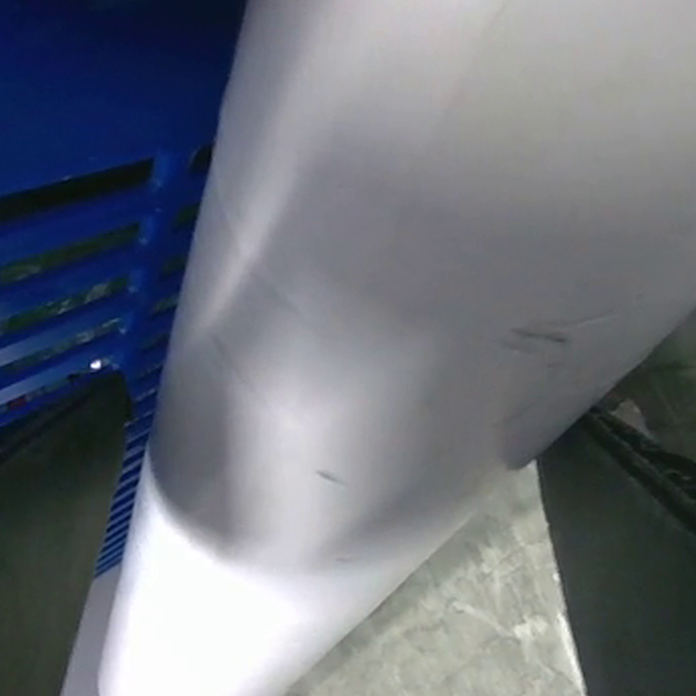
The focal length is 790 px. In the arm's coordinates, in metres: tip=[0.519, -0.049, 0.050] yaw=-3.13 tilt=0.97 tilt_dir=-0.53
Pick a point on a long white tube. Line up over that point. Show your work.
Long white tube: pixel (558, 59)
Going straight down, the gripper lands at: (330, 400)
Error right in the image ≈ 0.062 m
Error up in the image ≈ 0.071 m
Image right, in the arm's axes = (cos(yaw), sin(yaw)) = (cos(-3.13), sin(-3.13)) = (-1.000, -0.012)
Image up, in the arm's axes = (-sin(yaw), cos(yaw)) = (0.012, -1.000)
Move = error right × image right + error up × image up = 0.062 × (-1.000, -0.012) + 0.071 × (0.012, -1.000) = (-0.061, -0.072) m
Goal = tip + move = (0.519, -0.049) + (-0.061, -0.072) = (0.458, -0.121) m
Length of the move = √((-0.061)² + (-0.072)²) = 0.094 m
Lined up before the move (within 0.02 m)? 0.094 ≥ 0.02, so no
